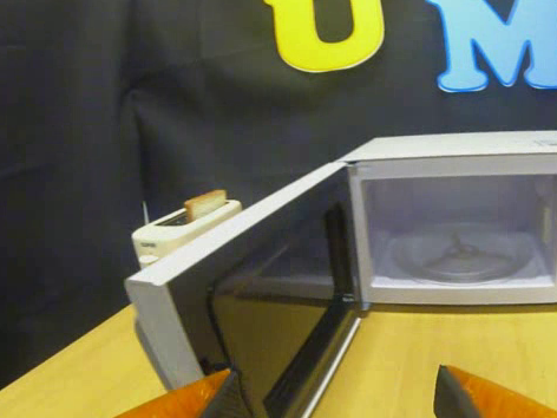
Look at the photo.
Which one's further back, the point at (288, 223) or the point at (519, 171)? the point at (519, 171)
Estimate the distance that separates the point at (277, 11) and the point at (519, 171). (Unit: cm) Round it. 78 centimeters
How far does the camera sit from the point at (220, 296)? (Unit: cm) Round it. 22 centimeters
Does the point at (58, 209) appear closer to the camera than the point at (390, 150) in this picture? no
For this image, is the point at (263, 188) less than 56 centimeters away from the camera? no
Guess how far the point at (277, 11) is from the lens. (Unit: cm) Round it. 87 centimeters
